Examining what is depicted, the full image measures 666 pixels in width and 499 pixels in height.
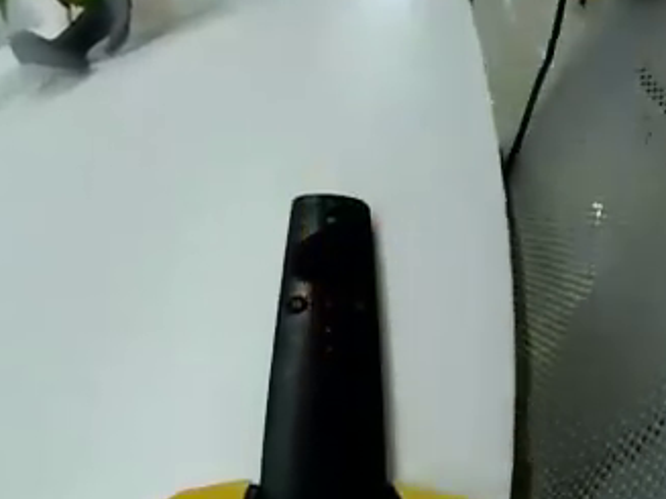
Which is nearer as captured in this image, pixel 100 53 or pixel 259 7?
pixel 100 53

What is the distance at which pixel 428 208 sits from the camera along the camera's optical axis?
0.21 meters

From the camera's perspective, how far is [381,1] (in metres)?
0.56

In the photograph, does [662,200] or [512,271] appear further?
[512,271]

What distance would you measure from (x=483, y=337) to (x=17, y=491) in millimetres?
193

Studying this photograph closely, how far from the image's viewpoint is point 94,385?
0.481 feet

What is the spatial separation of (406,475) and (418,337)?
5.4 cm

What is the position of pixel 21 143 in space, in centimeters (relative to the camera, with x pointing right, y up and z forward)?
(-28.6, 10.2, 31.3)

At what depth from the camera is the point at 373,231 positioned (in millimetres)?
201

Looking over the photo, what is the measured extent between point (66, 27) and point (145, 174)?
42.4cm

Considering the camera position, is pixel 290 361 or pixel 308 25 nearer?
pixel 290 361

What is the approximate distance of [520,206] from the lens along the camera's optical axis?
0.22 m

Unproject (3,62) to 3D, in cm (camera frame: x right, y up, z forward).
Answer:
(-67.3, 39.7, 62.9)

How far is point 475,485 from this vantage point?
0.12 m

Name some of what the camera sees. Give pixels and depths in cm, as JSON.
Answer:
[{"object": "white desk", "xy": [19, 337], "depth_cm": 16.3}, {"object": "black remote", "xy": [318, 355], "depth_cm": 13.0}]

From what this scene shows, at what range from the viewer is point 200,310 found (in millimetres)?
172

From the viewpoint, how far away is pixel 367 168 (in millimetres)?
239
